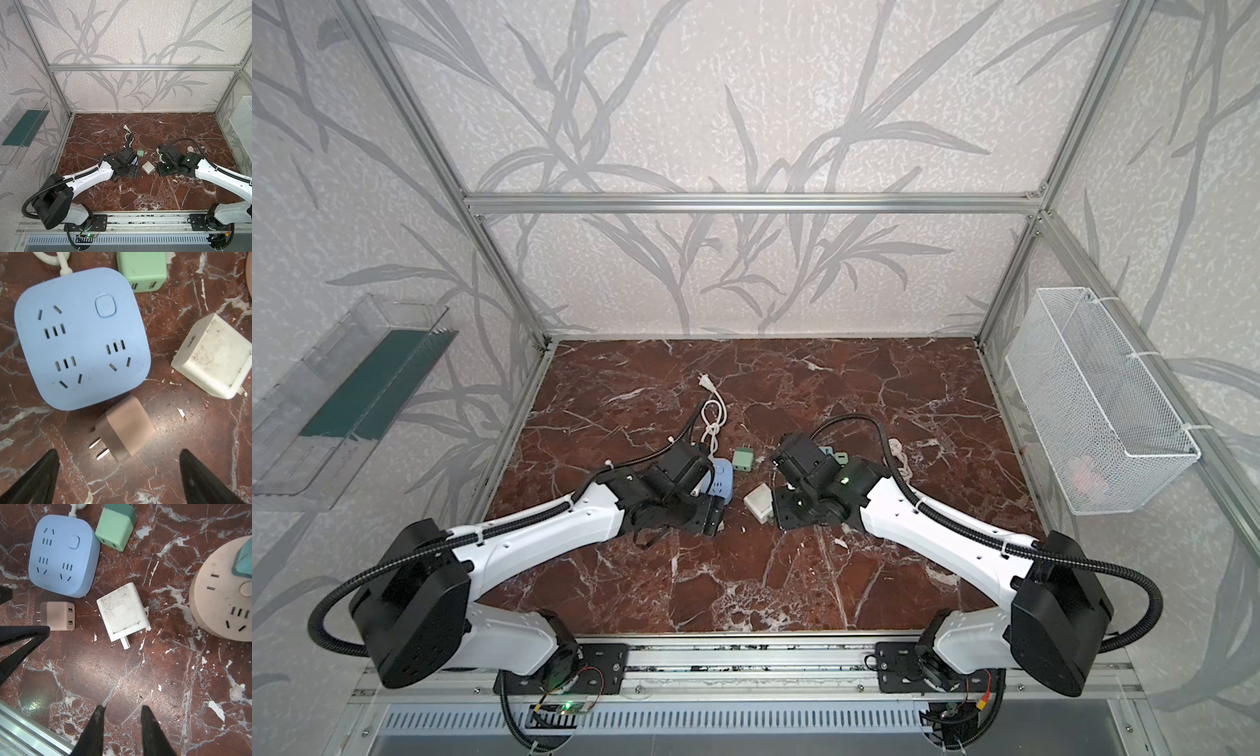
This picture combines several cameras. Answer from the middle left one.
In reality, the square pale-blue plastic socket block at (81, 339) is 9.8cm wide.
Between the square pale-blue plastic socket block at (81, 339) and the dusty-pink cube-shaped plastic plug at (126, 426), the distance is 8.1cm.
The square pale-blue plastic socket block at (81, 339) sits 11.4cm from the camera.
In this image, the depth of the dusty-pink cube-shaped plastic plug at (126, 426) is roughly 12.7cm.
